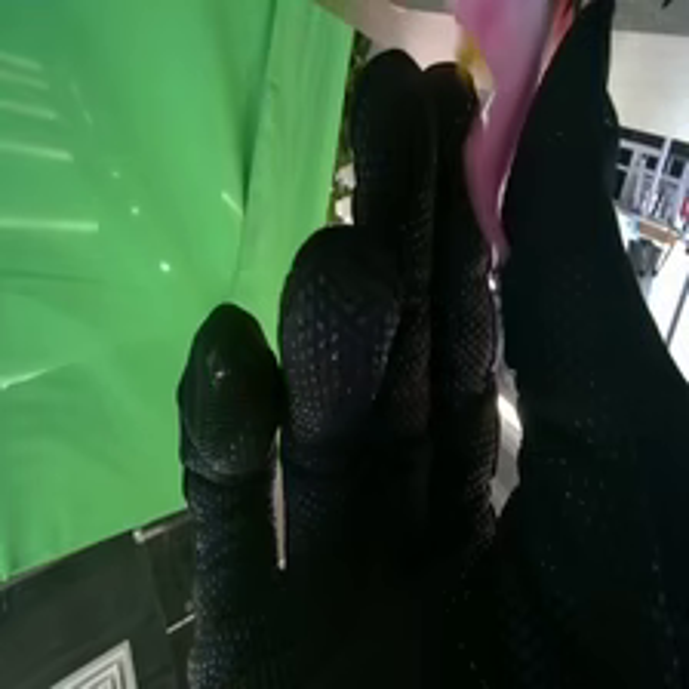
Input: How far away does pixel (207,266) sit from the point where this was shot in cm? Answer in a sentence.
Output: In camera coordinates, pixel (207,266) has a depth of 117.1 cm.
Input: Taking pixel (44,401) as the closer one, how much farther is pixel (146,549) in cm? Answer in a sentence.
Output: The depth of pixel (146,549) exceeds that of pixel (44,401) by 134.4 cm.
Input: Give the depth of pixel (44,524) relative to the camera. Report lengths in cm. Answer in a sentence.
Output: From where the picture was taken, pixel (44,524) is about 109.2 cm away.
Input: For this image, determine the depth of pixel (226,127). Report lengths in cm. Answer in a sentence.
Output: The scene depth at pixel (226,127) is 109.6 cm.
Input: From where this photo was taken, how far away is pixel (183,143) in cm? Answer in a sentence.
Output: The z-distance from the camera to pixel (183,143) is 104.0 cm.
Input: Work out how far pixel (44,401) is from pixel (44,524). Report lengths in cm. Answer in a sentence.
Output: The real-world distance between pixel (44,401) and pixel (44,524) is approximately 25.2 cm.
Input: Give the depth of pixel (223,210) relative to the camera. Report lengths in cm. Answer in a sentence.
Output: Along the camera's viewing axis, pixel (223,210) is 115.7 cm out.
